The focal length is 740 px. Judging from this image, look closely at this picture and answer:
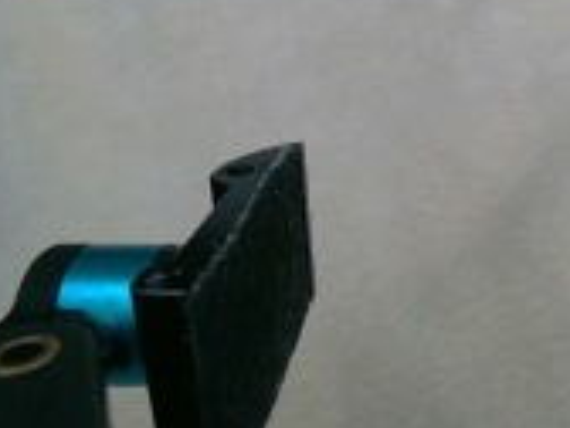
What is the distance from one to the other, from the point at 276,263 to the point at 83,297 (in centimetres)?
2.3

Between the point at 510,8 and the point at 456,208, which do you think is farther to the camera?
the point at 510,8

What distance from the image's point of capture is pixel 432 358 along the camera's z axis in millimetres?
160

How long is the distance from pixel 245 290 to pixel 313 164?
11.3 centimetres

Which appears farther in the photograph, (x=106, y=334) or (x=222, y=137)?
(x=222, y=137)

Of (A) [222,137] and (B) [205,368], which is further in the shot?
(A) [222,137]

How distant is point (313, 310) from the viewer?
0.173 metres

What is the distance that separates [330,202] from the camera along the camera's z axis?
0.187 metres

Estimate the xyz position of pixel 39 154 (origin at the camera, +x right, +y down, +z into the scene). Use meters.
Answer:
(-0.064, -0.017, 0.219)

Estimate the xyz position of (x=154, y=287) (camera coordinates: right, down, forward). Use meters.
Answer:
(-0.012, 0.007, 0.074)

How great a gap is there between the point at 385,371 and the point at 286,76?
9.2 centimetres

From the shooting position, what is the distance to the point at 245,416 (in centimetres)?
8.3

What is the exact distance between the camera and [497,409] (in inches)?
5.91

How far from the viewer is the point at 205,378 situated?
0.074 meters

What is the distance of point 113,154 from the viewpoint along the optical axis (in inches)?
8.37

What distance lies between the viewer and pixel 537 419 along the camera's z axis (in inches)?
5.78
